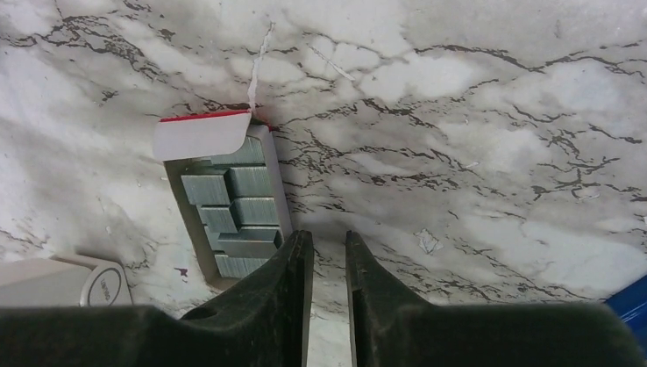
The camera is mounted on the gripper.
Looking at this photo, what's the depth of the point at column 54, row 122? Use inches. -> about 6.1 inches
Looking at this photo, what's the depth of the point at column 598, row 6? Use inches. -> about 3.8 inches
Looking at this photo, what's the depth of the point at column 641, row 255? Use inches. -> about 5.0 inches
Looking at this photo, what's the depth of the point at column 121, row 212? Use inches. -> about 6.7 inches
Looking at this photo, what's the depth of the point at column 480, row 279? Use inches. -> about 5.8 inches
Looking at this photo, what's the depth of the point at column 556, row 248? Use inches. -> about 5.2 inches
